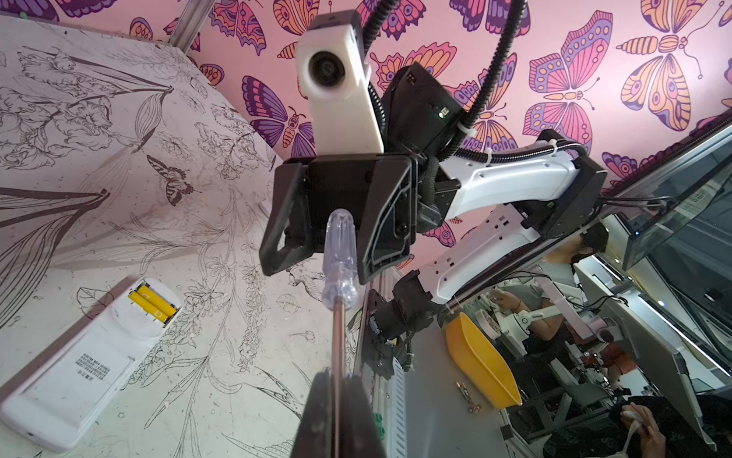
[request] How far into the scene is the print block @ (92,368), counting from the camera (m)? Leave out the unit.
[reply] 0.223
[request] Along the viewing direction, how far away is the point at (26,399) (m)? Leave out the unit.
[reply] 0.185
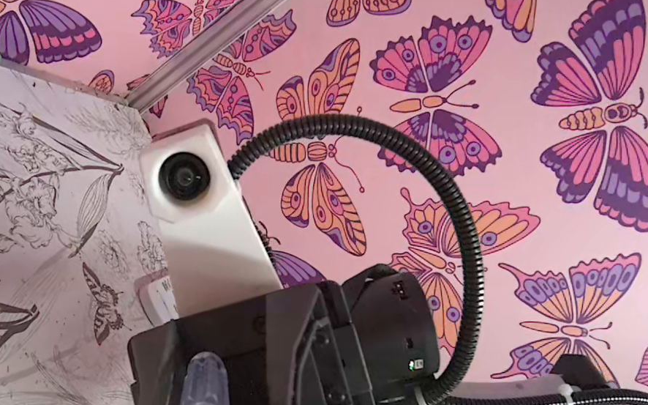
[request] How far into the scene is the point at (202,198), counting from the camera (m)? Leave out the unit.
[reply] 0.207
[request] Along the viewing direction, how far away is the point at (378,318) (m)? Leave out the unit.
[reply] 0.290
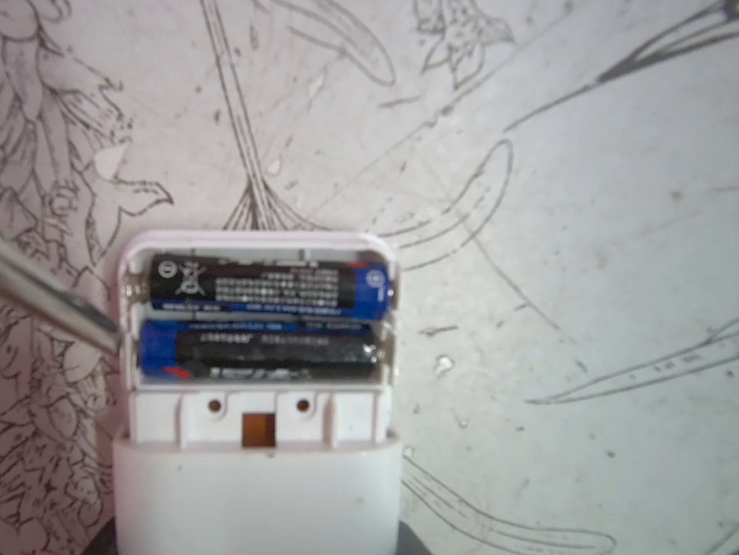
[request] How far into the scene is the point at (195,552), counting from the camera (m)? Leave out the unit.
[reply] 0.069
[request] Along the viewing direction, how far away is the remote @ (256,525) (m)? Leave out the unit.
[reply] 0.072
